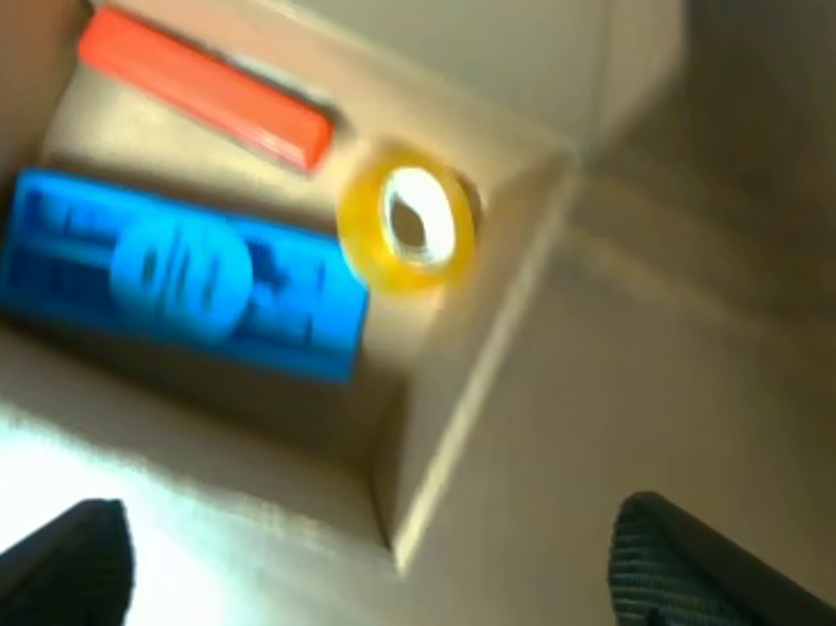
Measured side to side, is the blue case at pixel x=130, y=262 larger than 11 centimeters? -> No.
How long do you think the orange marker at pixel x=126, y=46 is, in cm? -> Roughly 10.2 centimeters.
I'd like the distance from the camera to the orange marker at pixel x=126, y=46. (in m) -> Roughly 0.279 meters.
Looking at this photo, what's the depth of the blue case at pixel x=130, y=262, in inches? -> Roughly 11.1 inches.
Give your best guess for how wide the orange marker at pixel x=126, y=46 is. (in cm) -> Roughly 2.2 centimeters.
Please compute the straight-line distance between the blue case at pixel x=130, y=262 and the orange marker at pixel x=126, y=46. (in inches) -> Roughly 3.2 inches.
